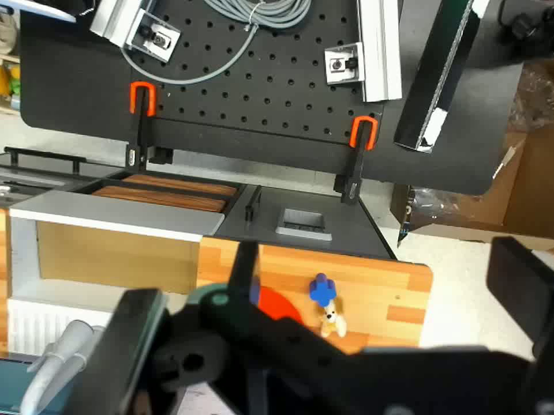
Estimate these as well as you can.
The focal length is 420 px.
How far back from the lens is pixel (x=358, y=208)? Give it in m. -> 1.09 meters.
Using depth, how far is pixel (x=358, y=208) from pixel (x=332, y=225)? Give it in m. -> 0.22 meters.
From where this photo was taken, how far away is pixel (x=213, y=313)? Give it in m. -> 0.11 meters.
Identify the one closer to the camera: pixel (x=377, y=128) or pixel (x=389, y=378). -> Pixel (x=389, y=378).
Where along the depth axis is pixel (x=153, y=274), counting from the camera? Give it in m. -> 0.84 meters.
